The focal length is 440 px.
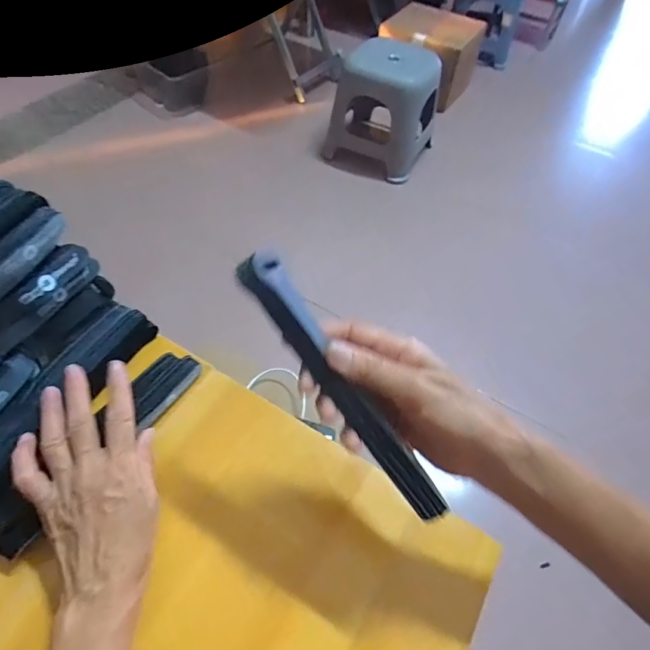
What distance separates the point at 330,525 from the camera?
363 millimetres

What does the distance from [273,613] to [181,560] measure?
0.080 metres

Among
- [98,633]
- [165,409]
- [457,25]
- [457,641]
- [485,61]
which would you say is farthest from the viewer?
[485,61]

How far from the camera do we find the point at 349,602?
334 millimetres

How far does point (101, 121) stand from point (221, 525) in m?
1.902

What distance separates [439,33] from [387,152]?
0.694 m

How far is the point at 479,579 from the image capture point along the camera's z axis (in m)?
0.340

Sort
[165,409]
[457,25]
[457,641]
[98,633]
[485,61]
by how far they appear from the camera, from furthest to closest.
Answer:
[485,61]
[457,25]
[165,409]
[457,641]
[98,633]

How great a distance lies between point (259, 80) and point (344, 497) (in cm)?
173.3

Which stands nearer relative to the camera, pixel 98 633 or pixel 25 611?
pixel 98 633

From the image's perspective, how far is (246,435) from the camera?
394 mm

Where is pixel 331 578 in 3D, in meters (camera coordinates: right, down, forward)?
(0.005, 0.197, 0.343)

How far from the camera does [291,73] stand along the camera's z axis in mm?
1709

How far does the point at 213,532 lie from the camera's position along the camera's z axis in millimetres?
352

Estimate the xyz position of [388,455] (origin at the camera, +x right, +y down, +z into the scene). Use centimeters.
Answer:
(4.0, 8.1, 27.5)

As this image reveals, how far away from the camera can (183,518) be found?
0.354 meters

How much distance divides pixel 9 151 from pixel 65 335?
1.895 meters

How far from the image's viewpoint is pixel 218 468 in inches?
14.86

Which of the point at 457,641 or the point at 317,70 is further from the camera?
the point at 317,70

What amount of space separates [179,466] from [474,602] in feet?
0.839

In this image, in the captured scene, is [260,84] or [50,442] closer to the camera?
[50,442]

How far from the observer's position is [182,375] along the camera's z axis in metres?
0.419

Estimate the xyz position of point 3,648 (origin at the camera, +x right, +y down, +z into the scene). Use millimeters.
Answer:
(-226, 227, 311)
